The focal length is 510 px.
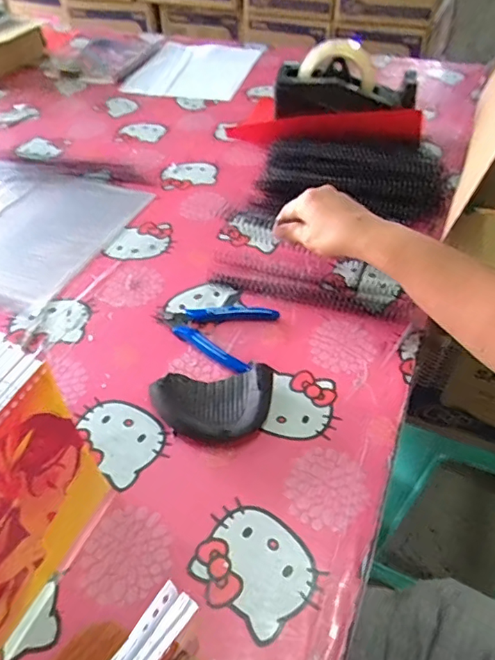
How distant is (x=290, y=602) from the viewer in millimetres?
340

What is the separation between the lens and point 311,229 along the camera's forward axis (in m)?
0.484

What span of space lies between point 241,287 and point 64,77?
2.425 ft

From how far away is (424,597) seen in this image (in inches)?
17.49

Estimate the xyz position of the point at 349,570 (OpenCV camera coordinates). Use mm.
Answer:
(70, 165, 352)

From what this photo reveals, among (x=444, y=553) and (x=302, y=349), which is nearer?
(x=302, y=349)

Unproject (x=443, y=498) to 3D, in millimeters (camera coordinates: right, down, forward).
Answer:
(467, 403, 1229)

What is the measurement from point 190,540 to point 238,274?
0.952 feet

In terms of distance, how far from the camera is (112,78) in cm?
99.0

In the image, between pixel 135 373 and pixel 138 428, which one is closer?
pixel 138 428

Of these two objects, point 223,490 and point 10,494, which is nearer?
point 10,494

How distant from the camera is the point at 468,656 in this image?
393 millimetres

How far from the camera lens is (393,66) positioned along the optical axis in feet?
3.371

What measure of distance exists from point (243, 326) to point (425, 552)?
0.943 m

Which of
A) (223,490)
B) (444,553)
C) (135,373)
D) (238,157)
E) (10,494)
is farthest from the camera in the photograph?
(444,553)

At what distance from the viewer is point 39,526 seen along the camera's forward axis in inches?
13.02

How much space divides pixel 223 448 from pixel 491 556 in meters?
1.049

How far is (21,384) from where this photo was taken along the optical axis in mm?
285

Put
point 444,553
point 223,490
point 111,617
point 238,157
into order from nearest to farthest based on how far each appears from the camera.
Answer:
point 111,617 < point 223,490 < point 238,157 < point 444,553

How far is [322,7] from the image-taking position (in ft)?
5.638

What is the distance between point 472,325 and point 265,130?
496mm

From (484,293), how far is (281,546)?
0.821ft

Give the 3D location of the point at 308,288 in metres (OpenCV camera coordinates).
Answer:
(0.065, -0.044, 0.550)
